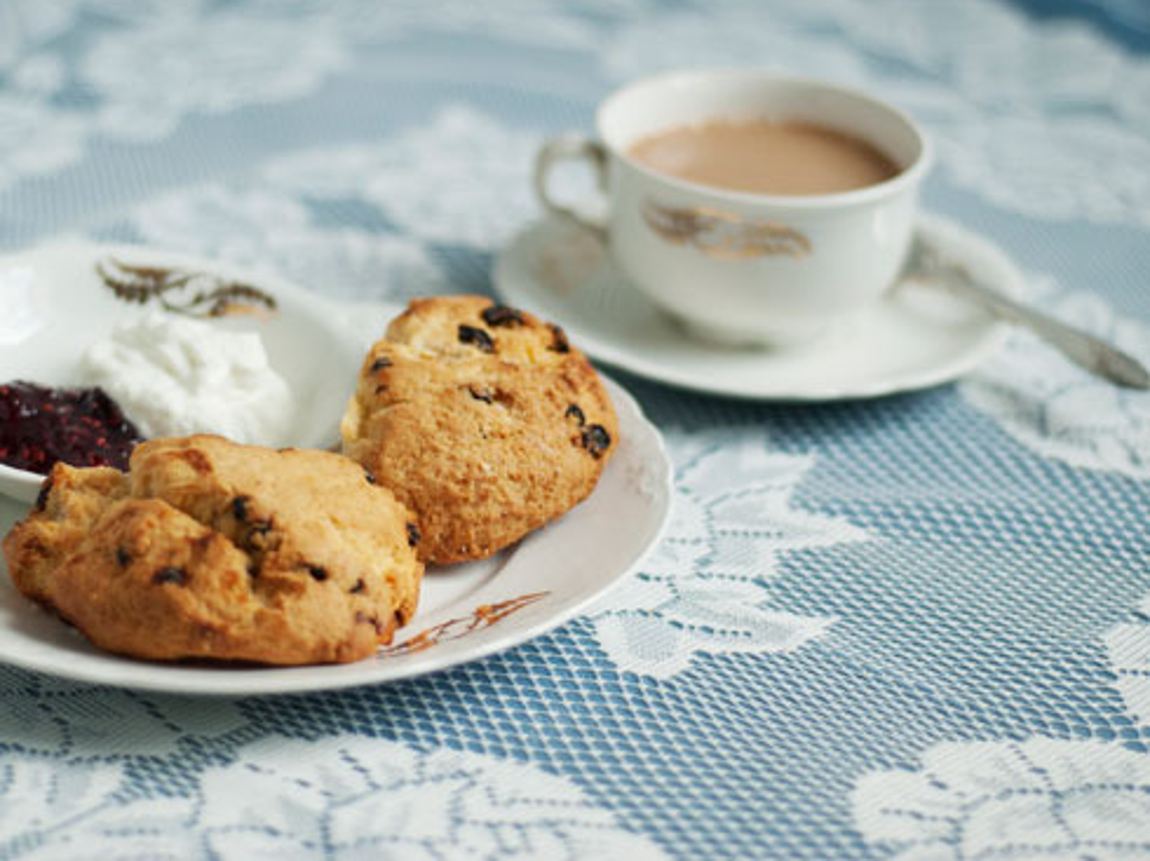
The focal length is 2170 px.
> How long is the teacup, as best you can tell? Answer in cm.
9.9 centimetres
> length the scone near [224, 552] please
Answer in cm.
8.3 centimetres
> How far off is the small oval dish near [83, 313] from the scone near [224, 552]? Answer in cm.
13.7 centimetres
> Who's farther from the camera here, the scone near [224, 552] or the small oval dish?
The small oval dish
